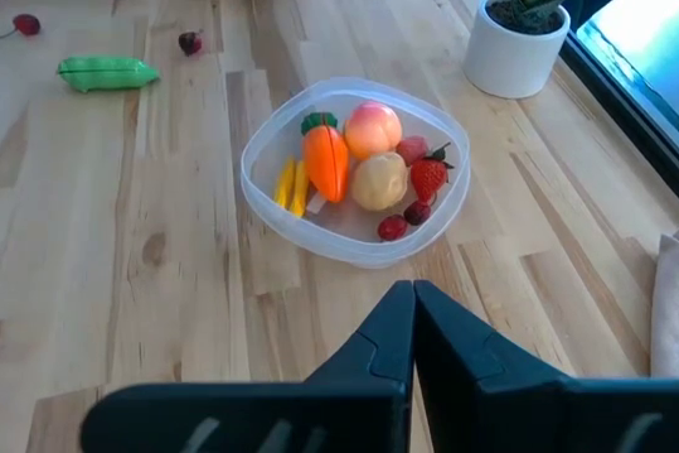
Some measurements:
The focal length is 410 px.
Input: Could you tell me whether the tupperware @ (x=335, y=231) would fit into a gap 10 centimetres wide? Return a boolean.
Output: false
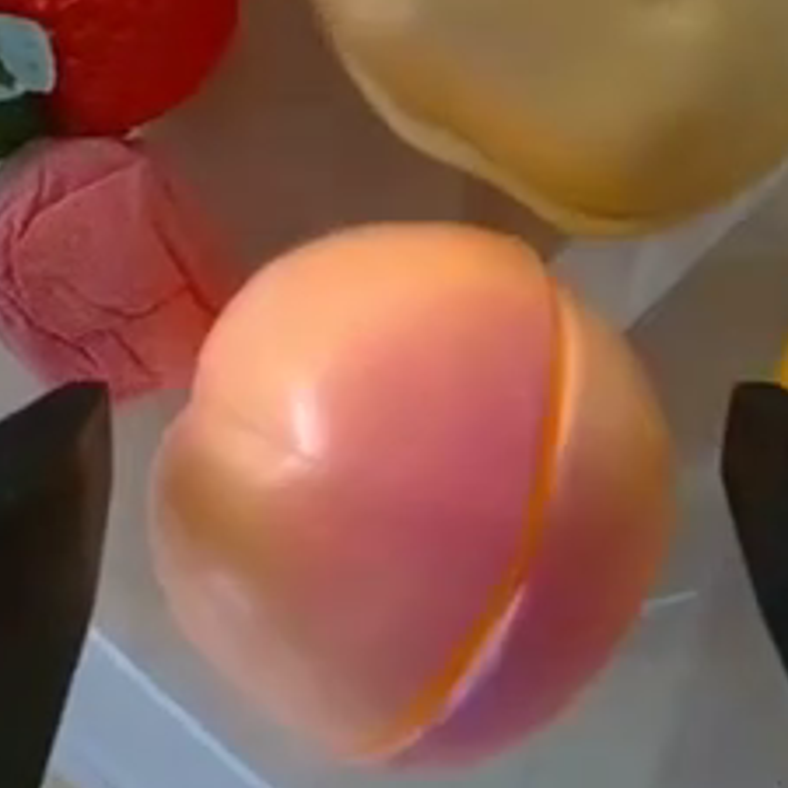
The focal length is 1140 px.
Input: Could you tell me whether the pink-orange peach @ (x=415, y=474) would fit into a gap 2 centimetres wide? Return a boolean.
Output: false
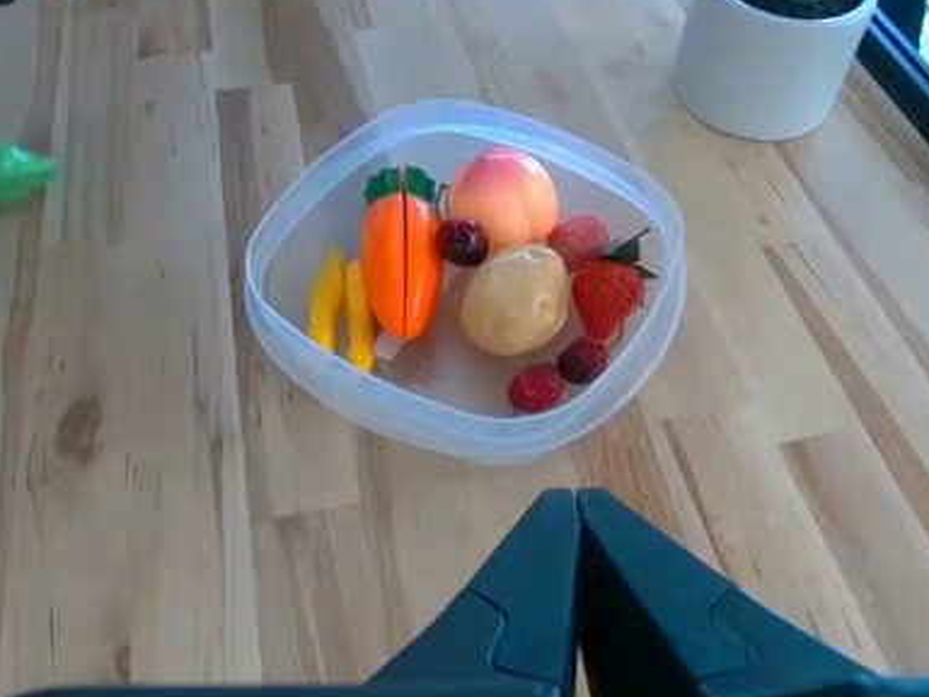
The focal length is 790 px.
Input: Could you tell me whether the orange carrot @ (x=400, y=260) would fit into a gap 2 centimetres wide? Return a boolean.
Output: false
